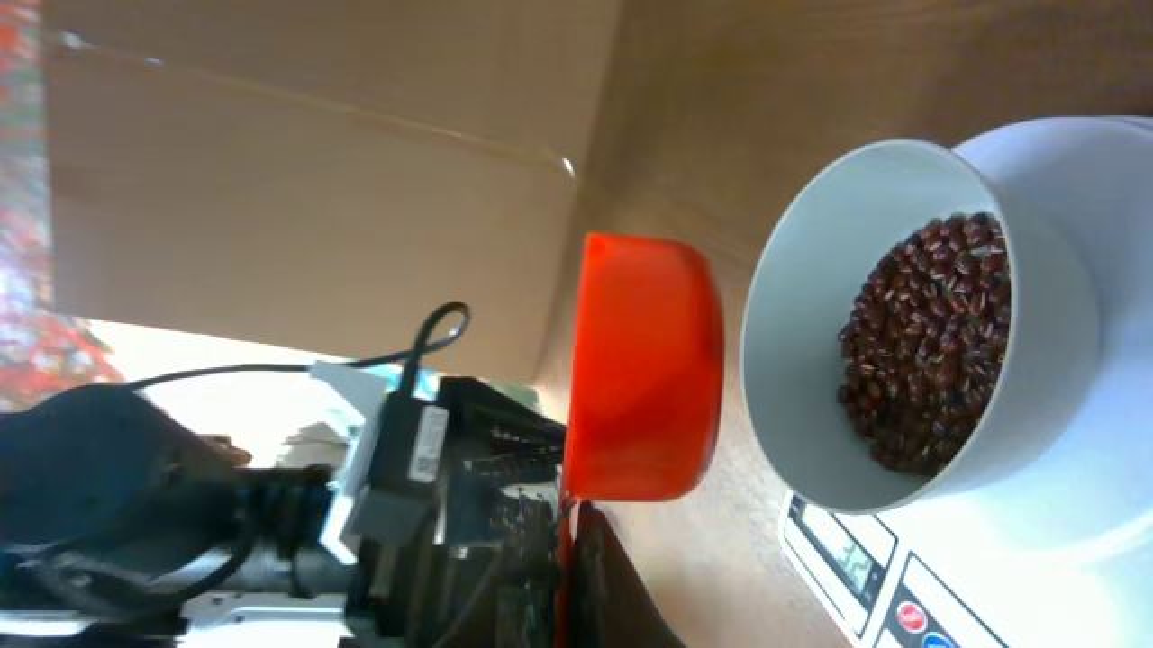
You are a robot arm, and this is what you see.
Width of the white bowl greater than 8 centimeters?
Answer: yes
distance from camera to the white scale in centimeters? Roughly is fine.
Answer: approx. 18 centimeters
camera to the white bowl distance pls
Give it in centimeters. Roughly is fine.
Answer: approx. 20 centimeters
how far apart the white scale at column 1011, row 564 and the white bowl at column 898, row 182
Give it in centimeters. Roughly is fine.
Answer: approx. 13 centimeters
